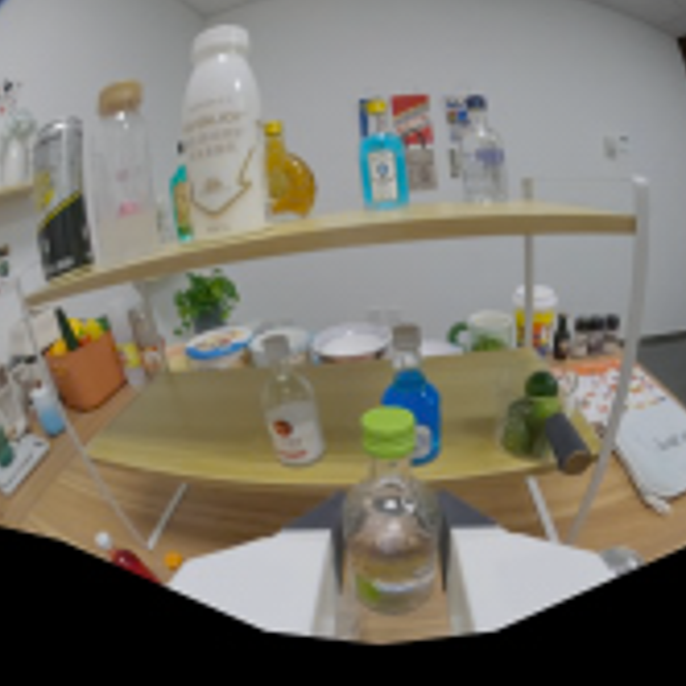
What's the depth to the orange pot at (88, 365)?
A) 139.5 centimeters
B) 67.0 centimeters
B)

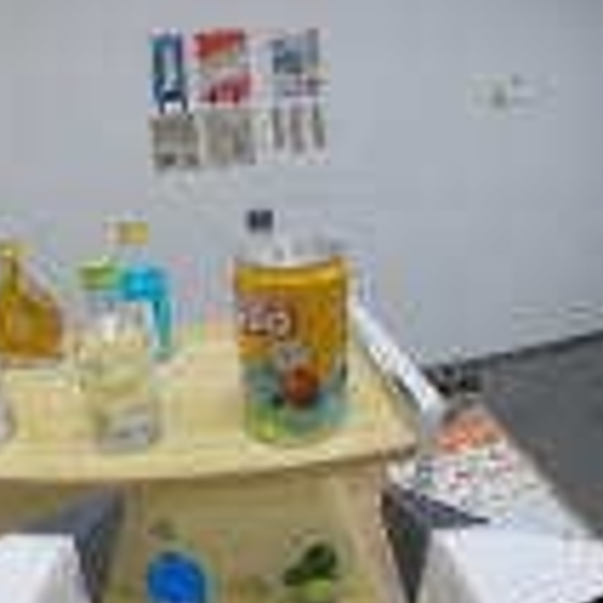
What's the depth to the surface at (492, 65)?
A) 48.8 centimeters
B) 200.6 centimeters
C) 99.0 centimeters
B)

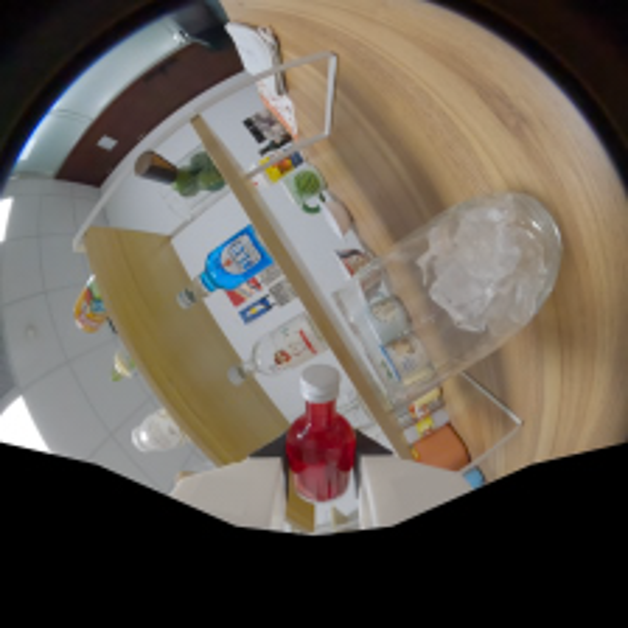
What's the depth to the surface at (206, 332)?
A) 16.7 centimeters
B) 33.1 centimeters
B)

